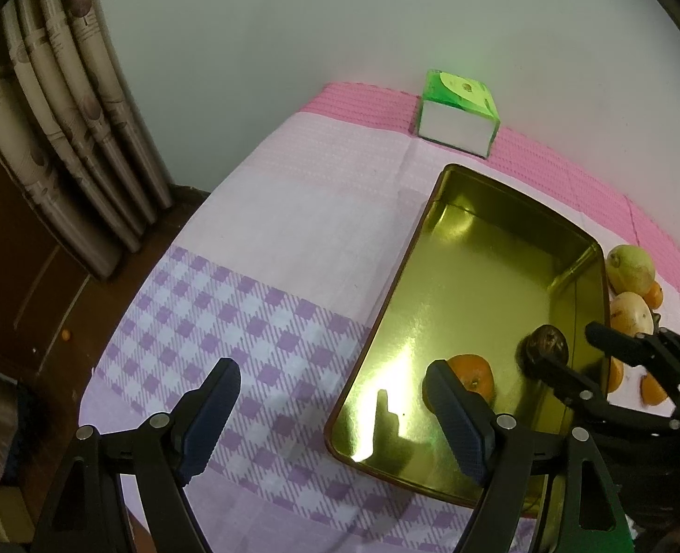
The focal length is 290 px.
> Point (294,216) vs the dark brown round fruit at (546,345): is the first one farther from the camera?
Yes.
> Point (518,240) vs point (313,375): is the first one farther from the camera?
Yes.
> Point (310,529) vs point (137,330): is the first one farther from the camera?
No.
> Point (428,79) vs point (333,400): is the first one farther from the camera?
Yes.
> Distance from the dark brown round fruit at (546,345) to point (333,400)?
Around 16.4 cm.
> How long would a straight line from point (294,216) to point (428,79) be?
Around 27.9 cm.
